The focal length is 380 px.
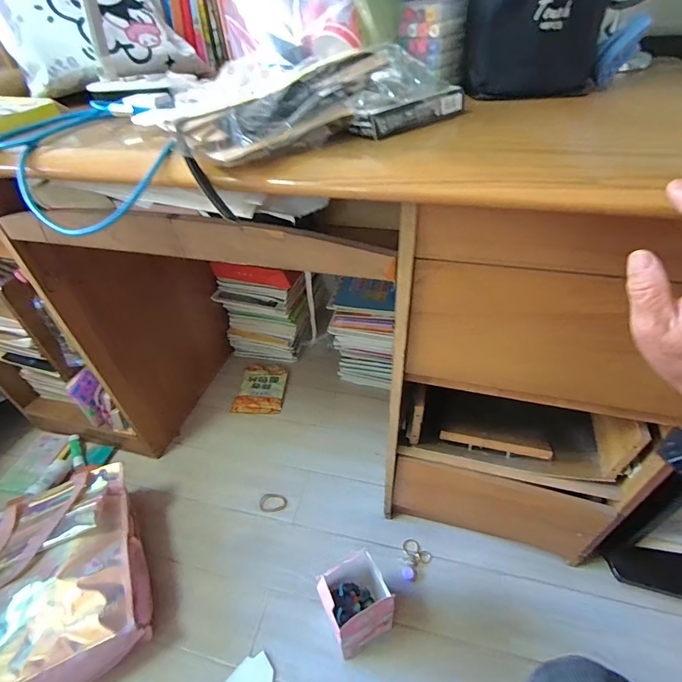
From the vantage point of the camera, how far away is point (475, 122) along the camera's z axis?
436 mm

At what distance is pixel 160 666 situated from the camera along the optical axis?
657 mm

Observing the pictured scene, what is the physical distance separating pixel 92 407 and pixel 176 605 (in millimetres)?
478

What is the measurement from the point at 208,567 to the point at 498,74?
3.201 feet

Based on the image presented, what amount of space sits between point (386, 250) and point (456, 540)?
0.676 m

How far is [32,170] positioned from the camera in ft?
1.354

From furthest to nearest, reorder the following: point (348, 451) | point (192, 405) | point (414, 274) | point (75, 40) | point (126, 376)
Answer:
point (192, 405) → point (348, 451) → point (126, 376) → point (75, 40) → point (414, 274)

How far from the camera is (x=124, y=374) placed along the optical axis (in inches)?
33.12

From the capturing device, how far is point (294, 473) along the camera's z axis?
948mm

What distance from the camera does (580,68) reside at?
487 millimetres

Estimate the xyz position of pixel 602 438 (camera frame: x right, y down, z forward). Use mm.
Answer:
(434, 162, 637)

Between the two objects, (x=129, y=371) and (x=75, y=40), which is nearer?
(x=75, y=40)

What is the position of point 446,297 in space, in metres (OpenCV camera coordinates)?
(0.124, -0.051, 0.451)

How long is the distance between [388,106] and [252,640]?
2.855ft

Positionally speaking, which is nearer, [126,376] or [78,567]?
[78,567]

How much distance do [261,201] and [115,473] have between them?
676 millimetres

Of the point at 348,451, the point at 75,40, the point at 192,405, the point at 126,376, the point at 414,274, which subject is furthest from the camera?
the point at 192,405

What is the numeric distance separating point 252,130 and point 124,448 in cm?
96.8

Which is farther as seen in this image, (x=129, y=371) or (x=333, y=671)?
(x=129, y=371)

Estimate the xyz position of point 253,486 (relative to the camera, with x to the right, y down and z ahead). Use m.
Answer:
(-0.209, 0.350, 0.920)

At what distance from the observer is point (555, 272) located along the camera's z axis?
15.26 inches

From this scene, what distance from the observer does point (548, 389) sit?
1.624ft

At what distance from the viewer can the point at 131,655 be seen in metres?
0.652
